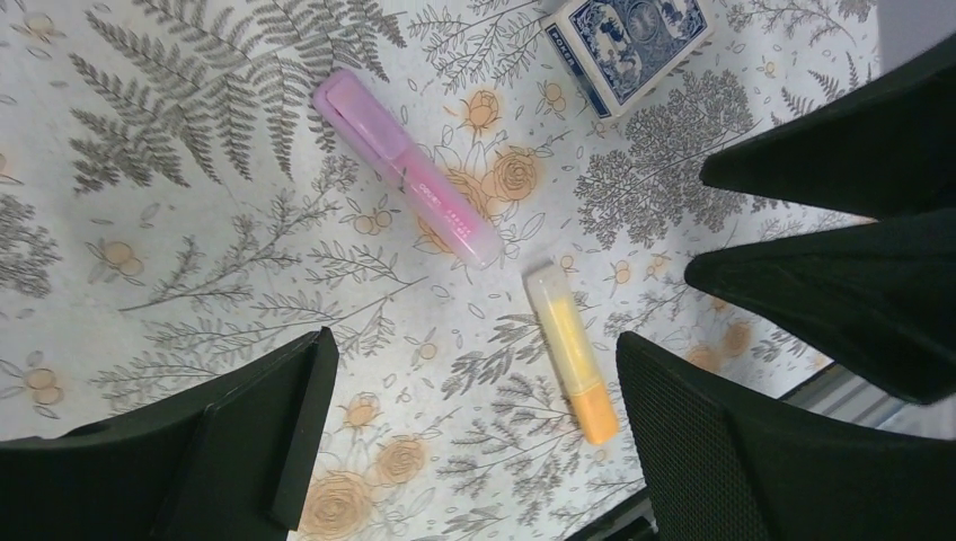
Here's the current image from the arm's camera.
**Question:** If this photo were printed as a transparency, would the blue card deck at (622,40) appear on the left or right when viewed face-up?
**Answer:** Right.

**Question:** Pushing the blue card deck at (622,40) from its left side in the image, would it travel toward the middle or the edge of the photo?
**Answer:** The edge.

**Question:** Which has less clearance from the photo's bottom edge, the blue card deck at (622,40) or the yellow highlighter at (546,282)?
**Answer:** The yellow highlighter.

